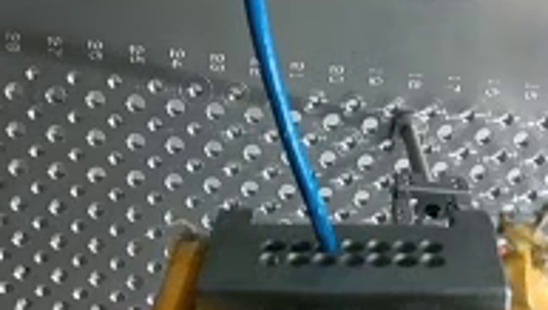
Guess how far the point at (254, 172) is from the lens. 45.2 centimetres
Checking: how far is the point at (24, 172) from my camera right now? 46.1 centimetres
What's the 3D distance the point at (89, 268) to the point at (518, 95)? 24.9 centimetres
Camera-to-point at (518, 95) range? 43.0 centimetres
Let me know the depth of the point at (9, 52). 44.2 centimetres
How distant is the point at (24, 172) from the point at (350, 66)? 18.0 centimetres
